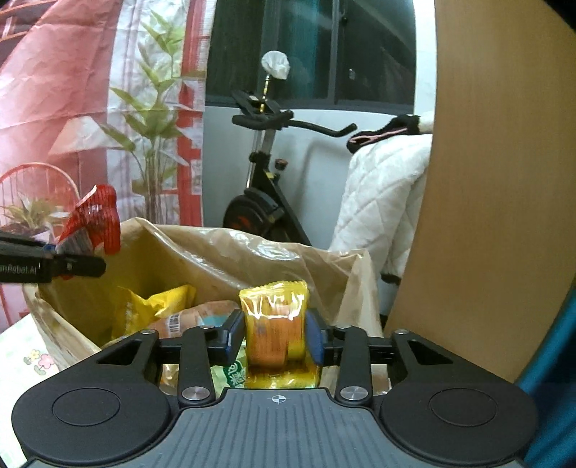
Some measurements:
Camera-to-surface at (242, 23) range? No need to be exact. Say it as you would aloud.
one hundred twenty-eight centimetres
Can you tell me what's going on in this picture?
A black robot gripper holds a yellow package in front of an open bag of packaged items, with another gripper holding a red item at the left and an exercise bike in the background.
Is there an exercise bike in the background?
Yes, an exercise bike stands near the window.
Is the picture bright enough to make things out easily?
Yes, the scene is well lit and easy to make out.
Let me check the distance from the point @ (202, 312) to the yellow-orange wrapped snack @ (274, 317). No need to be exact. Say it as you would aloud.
fourteen centimetres
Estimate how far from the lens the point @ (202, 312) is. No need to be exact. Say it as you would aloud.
twenty-five centimetres
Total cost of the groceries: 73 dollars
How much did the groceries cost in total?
73 dollars
